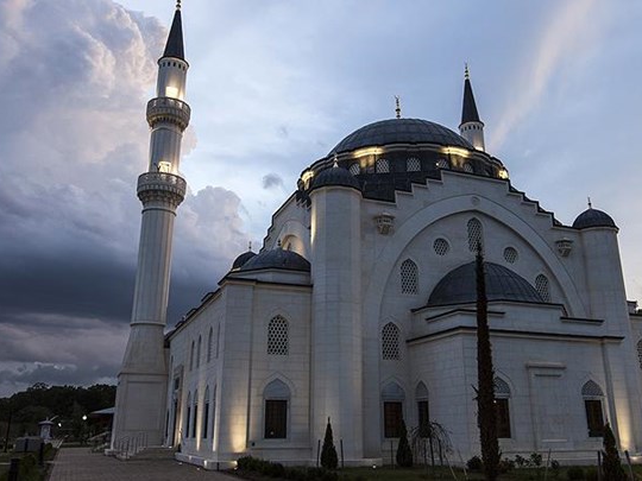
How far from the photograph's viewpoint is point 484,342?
13.5 m

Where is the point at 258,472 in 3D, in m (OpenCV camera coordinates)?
(-1.75, 6.53, 16.38)

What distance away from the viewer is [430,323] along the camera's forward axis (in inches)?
849

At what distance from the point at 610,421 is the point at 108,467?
18.1 m

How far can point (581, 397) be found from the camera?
20.2 m

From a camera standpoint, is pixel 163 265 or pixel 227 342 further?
pixel 163 265

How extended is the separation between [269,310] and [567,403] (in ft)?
36.0

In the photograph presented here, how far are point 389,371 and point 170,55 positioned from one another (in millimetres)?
21380

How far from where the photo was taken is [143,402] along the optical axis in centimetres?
2820

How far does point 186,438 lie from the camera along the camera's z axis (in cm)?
2384

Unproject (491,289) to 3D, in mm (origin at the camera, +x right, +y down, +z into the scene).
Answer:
(6536, 1865, 21894)

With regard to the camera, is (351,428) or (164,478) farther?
(351,428)

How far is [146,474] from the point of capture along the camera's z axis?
1768cm

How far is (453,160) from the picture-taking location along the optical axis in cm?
2871

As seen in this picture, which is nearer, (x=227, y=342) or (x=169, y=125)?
(x=227, y=342)

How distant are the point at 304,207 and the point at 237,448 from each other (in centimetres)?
1227

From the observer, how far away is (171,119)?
31.1m

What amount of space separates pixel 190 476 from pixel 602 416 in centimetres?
1431

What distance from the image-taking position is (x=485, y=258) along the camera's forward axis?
25.3 meters

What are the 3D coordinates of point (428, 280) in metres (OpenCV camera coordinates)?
(4.48, 1.68, 23.87)

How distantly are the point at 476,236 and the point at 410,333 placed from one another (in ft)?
19.4

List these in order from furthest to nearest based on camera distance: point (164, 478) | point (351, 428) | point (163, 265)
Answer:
point (163, 265) → point (351, 428) → point (164, 478)

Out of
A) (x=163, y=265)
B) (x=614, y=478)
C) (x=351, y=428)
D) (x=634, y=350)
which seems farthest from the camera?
(x=163, y=265)
